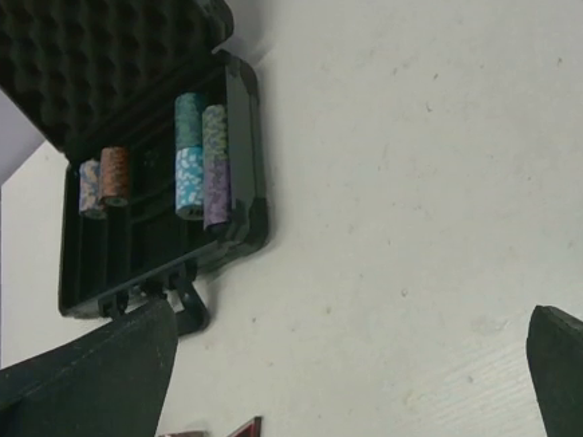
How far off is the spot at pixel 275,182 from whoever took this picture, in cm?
~59.1 centimetres
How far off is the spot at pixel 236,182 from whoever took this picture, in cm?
~56.5 centimetres
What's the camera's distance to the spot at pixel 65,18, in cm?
~69.5 centimetres
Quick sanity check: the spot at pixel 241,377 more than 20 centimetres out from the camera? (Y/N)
Y
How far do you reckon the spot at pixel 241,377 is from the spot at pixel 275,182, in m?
~0.192 metres
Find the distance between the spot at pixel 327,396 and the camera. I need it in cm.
~47.9 centimetres
